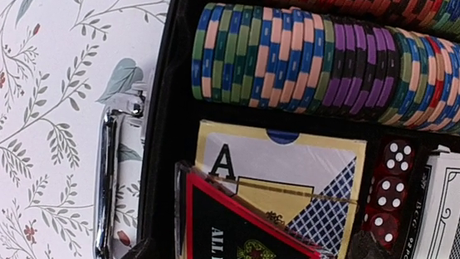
Input: If a cover slid in from the right edge of the image, would the wrapped card deck @ [317, 168] be hidden before or after the red-and-black triangle marker @ [234, 252]?
A: after
B: before
Output: B
Input: If one person said the metal handle @ [108, 187] is left of the red-and-black triangle marker @ [234, 252] and another said the red-and-black triangle marker @ [234, 252] is left of the metal handle @ [108, 187], which claim would be wrong, the first claim or the second claim?
A: the first claim
B: the second claim
Output: B
Input: In 'from the camera, the metal handle @ [108, 187] is on the ___ of the wrapped card deck @ [317, 168]', which option is correct, right or left?
A: left
B: right
Output: A
Input: If each object's y is its pixel distance from the top edge of the image, which is nearer zero, the red-and-black triangle marker @ [234, 252] or the wrapped card deck @ [317, 168]?
A: the wrapped card deck
B: the red-and-black triangle marker
Output: A
